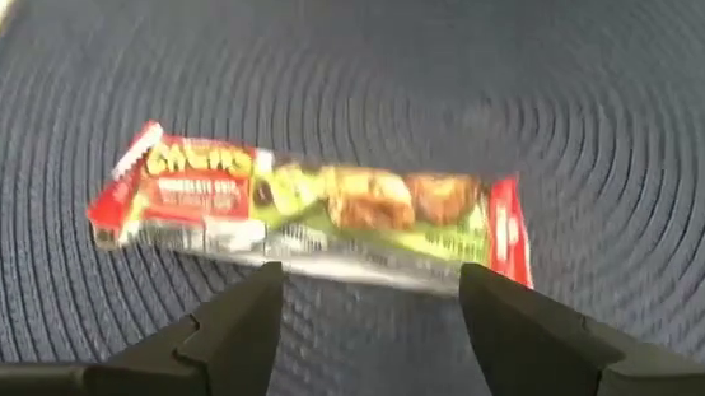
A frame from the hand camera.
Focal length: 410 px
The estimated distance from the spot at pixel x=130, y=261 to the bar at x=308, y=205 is 6.4 cm.
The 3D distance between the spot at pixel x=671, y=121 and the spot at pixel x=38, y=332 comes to 22.7 cm.
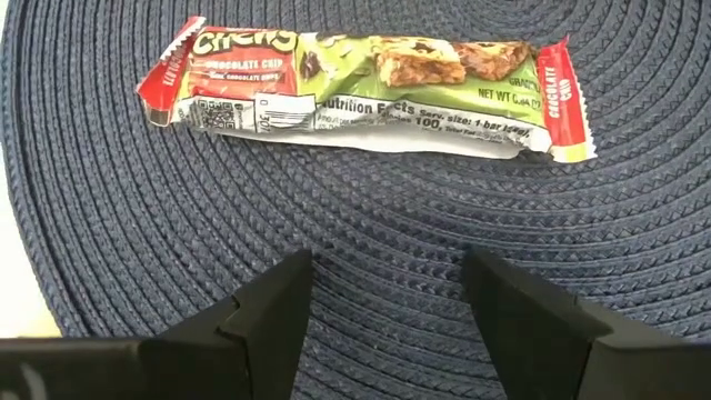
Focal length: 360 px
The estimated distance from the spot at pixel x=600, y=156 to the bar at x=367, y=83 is 7.5 cm.
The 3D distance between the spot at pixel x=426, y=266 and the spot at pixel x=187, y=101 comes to 8.7 cm.
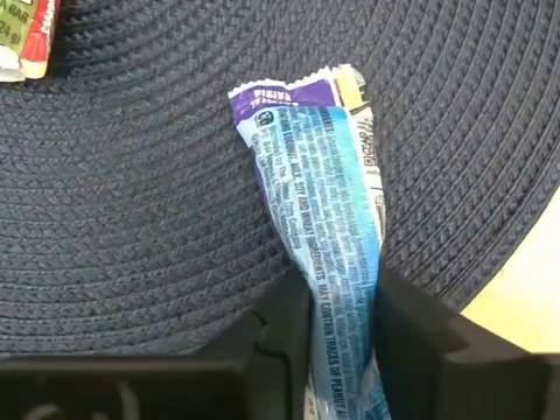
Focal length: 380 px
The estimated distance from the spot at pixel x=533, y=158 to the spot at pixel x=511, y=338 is 5.8 cm.
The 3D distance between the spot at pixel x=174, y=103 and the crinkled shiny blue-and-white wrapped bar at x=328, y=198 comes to 6.2 cm.
